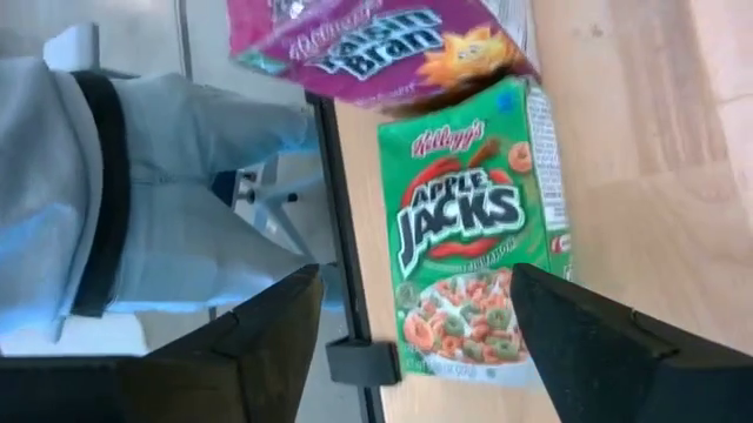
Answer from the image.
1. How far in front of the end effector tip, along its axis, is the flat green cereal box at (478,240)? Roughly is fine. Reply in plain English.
The along-axis distance from the fingertips to the flat green cereal box at (478,240) works out to 4 centimetres.
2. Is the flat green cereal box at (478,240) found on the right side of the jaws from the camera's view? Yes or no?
yes
